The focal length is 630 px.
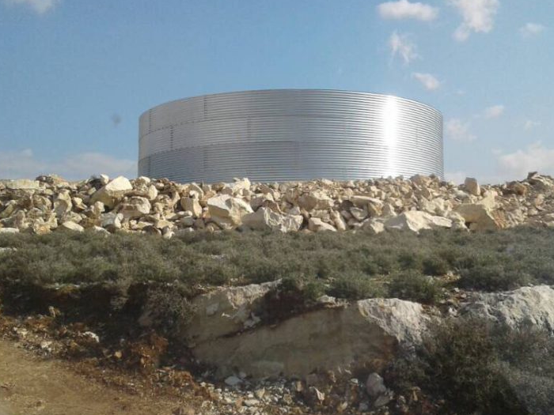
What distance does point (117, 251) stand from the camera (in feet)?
37.1

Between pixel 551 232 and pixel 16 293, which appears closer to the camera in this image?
pixel 16 293

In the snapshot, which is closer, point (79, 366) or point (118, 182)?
point (79, 366)

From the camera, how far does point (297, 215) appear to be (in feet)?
54.0

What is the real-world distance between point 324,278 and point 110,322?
10.1ft

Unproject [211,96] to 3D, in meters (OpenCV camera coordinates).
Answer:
(-2.95, -5.07, 28.69)

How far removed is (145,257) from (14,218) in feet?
27.0

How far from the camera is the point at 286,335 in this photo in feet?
25.2

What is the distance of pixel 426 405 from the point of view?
6.38 meters

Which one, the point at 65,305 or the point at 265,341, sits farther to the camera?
the point at 65,305

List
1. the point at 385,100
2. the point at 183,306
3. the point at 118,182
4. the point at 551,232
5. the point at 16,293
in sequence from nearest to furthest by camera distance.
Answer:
the point at 183,306 < the point at 16,293 < the point at 551,232 < the point at 118,182 < the point at 385,100

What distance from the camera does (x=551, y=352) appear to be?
687 cm

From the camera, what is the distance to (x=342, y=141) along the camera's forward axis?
90.6 feet

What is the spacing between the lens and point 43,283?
9.64 metres

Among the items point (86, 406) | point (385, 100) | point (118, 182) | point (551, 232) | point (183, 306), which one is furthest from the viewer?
point (385, 100)

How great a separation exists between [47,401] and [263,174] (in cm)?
2069

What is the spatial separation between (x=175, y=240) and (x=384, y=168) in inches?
646

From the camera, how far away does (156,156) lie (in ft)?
100.0

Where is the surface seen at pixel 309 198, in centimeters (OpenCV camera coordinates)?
(94, -25, 1827)

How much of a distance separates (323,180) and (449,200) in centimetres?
466

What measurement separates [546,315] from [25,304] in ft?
23.9

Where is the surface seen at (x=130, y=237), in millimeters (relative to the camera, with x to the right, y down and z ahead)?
(-2952, 609, 12910)

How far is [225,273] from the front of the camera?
916 centimetres
